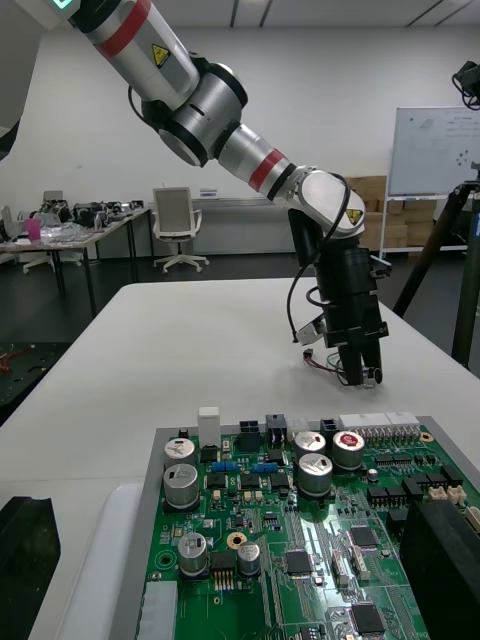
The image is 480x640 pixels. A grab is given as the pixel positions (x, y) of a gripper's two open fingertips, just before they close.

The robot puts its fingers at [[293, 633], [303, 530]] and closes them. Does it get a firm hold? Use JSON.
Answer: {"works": false, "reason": "misses"}

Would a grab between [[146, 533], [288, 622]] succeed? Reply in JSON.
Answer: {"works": true}

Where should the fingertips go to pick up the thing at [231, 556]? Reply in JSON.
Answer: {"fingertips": [[213, 603], [223, 529]]}

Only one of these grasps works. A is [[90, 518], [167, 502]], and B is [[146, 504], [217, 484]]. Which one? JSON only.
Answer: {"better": "B", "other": "finger_hits_object"}

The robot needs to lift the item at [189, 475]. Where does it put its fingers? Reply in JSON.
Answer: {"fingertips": [[144, 499], [219, 487]]}

